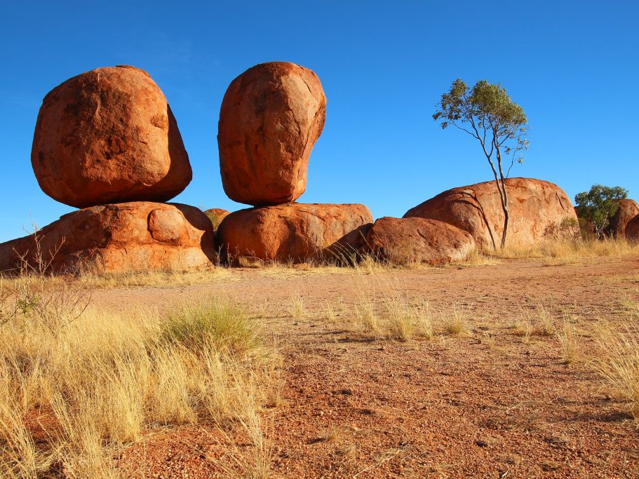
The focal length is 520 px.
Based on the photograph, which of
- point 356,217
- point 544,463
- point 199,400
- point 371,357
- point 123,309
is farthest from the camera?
point 356,217

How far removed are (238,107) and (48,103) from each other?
15.1 ft

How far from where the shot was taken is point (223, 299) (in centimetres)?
527

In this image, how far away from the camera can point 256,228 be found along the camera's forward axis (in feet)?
43.5

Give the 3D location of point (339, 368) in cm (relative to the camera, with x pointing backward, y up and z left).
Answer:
(-377, -94, -15)

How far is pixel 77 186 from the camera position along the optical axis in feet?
39.6

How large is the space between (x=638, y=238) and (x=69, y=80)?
729 inches

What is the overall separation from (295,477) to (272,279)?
332 inches

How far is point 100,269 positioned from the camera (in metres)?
10.7

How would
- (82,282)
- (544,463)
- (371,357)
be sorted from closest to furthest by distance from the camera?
(544,463), (371,357), (82,282)

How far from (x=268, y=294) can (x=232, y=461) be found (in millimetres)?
5712

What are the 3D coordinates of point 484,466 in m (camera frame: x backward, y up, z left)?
(-2.24, -0.98, -0.71)

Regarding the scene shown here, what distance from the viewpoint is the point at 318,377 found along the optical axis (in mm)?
3576

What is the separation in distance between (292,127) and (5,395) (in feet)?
34.1

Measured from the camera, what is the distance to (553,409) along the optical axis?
9.25 ft

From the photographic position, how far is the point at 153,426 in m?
2.80

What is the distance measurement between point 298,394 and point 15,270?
35.7 ft

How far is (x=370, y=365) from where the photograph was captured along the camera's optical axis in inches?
150

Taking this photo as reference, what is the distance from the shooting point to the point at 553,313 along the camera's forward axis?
18.2ft

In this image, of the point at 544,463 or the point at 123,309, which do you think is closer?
the point at 544,463

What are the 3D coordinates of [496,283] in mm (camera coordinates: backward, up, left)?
(-8700, -743, -2969)

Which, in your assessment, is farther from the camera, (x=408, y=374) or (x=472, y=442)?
(x=408, y=374)
